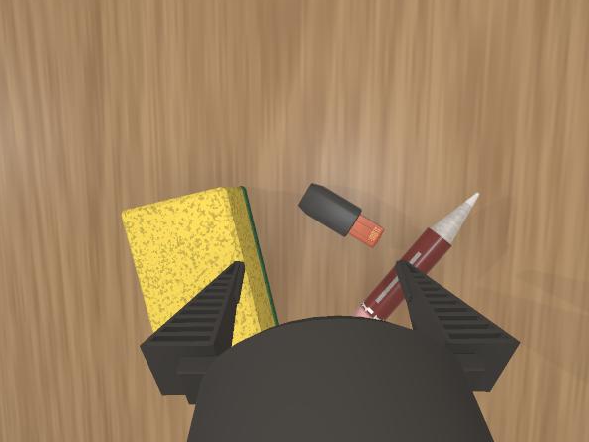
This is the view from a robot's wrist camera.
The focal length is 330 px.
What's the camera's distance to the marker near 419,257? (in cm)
16.4 centimeters.
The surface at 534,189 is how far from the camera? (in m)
0.164 meters.
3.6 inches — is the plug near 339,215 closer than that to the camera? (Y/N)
N.
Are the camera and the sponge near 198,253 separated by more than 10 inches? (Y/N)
N.
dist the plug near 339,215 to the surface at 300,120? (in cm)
5.6 centimeters.
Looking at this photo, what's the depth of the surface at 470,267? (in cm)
17.4 centimeters.
